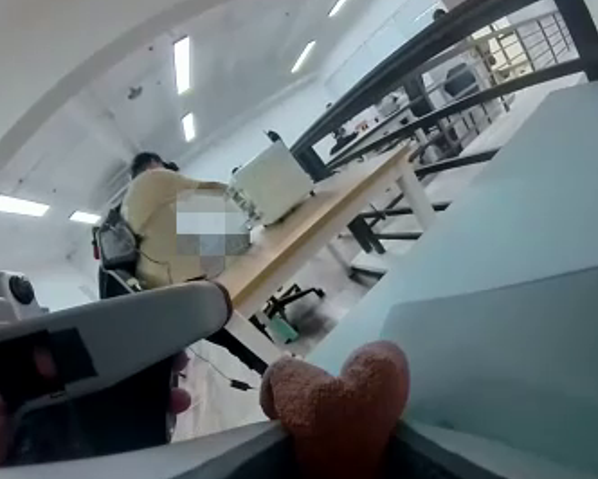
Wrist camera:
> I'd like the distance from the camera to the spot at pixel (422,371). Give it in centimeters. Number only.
13.0
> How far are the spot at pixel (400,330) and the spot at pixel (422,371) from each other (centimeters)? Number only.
4.2
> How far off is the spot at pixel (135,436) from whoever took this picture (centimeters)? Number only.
10.7
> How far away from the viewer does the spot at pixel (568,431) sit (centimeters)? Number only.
5.4
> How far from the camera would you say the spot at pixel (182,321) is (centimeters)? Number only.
10.9
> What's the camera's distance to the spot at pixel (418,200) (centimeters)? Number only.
89.0
